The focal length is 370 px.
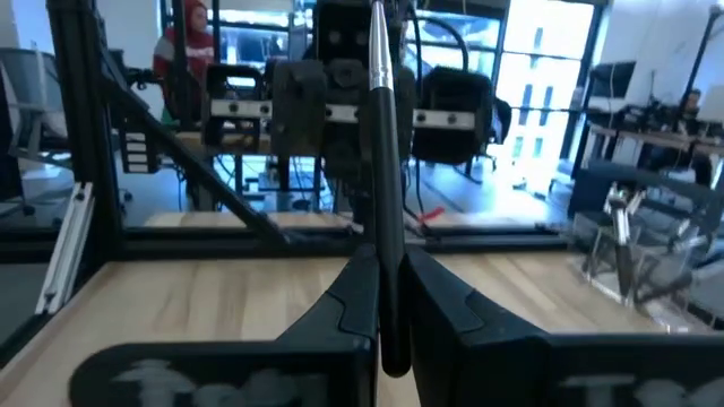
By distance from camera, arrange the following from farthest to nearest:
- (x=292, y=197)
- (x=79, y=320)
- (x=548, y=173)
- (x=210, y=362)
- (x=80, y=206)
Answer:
1. (x=548, y=173)
2. (x=292, y=197)
3. (x=80, y=206)
4. (x=79, y=320)
5. (x=210, y=362)

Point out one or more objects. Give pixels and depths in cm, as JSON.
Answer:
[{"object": "dark brush", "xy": [382, 170], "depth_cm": 10.0}]

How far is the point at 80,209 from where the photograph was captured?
428 mm

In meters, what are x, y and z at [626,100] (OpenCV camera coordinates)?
(2.528, -0.941, 3.452)

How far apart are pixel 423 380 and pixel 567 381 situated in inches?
1.96

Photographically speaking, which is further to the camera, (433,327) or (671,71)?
(671,71)

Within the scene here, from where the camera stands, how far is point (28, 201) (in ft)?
9.198

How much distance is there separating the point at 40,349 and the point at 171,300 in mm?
114

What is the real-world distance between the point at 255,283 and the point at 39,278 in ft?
0.820

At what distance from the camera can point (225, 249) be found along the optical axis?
0.502 metres

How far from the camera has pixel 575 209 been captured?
10.838 feet

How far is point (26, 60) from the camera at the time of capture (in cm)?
252.5

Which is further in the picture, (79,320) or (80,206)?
(80,206)

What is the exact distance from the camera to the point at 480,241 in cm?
58.5

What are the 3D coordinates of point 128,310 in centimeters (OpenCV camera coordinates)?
(-24.4, 11.8, 38.5)

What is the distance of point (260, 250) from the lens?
0.512 meters

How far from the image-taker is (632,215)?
0.520 m

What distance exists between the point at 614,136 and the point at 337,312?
4.136 metres
